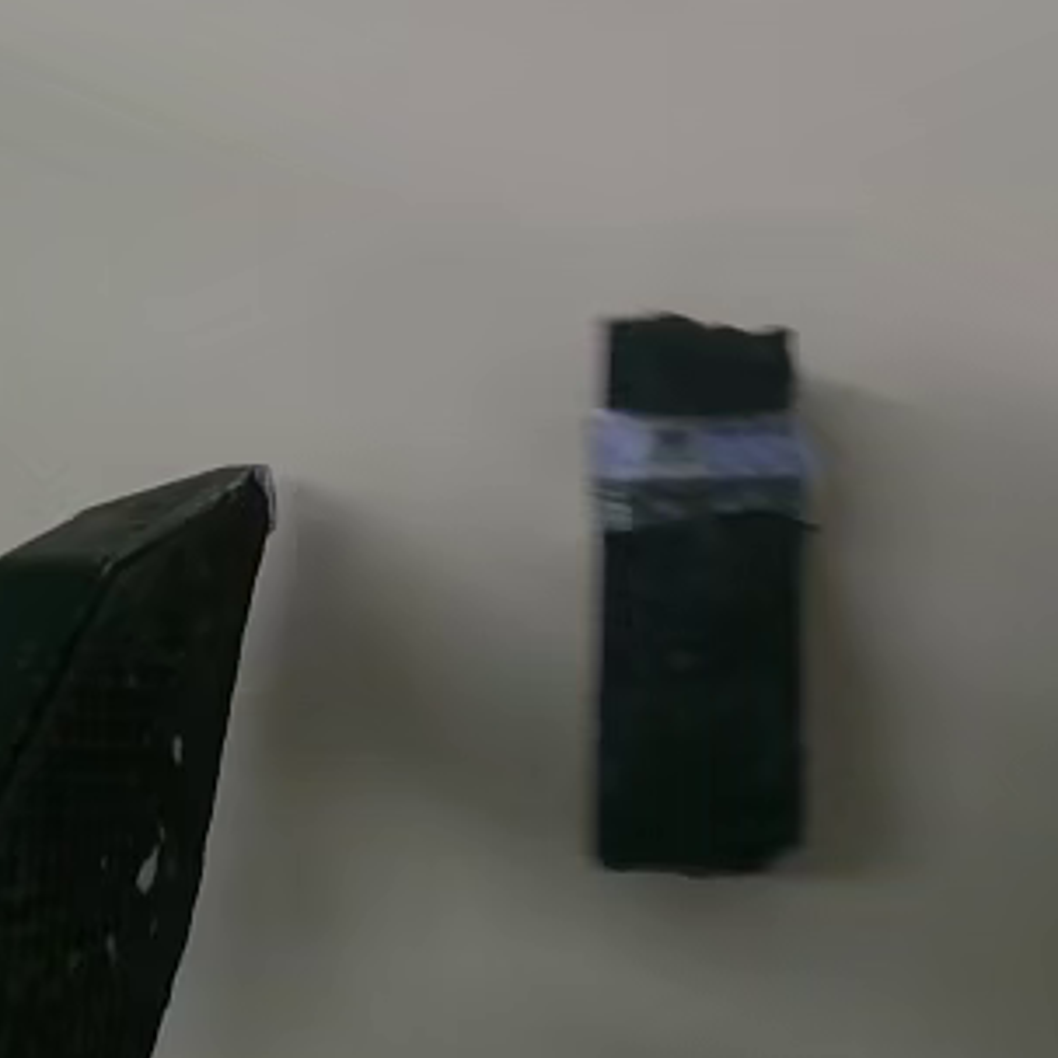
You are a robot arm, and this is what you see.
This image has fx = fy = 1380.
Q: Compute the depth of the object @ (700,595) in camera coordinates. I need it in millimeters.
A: Around 91 millimeters
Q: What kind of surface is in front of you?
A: It is a plain, smooth-looking grayish surface.
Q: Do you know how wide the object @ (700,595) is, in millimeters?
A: Around 14 millimeters
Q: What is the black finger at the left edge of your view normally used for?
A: It is normally used for gripping and picking up objects.
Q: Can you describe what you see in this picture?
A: A dark, roughly rectangular object with a pale purple band near one end lies on a plain grayish surface, with a worn black gripper finger at the left edge.
